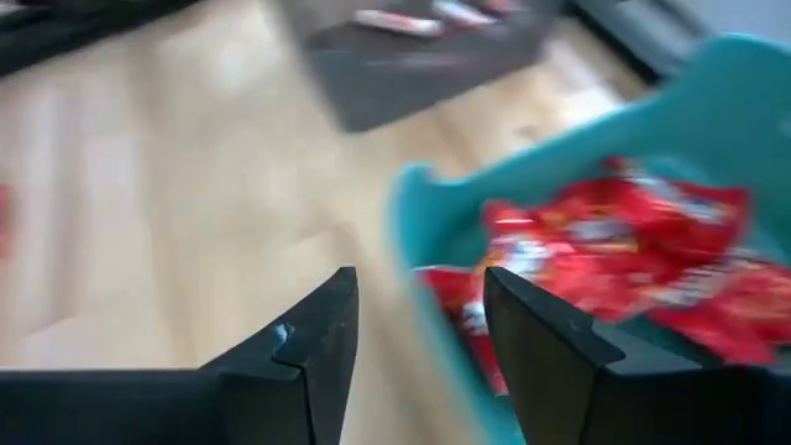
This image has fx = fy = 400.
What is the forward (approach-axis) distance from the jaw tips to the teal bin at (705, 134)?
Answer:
The fingertips would come level with the teal bin at (705, 134) after a forward move of 13 centimeters.
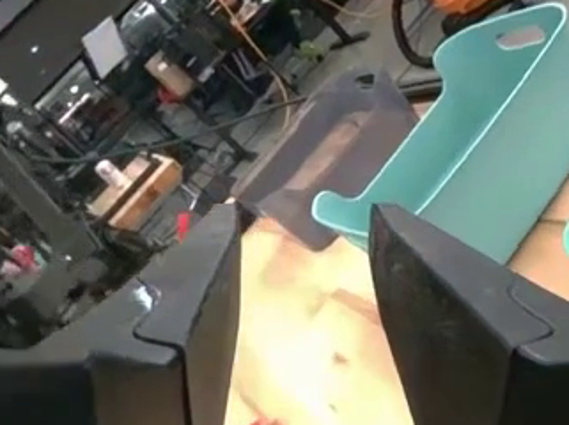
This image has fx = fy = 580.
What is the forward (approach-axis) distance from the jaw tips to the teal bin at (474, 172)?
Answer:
The fingertips would come level with the teal bin at (474, 172) after a forward move of 20 centimeters.
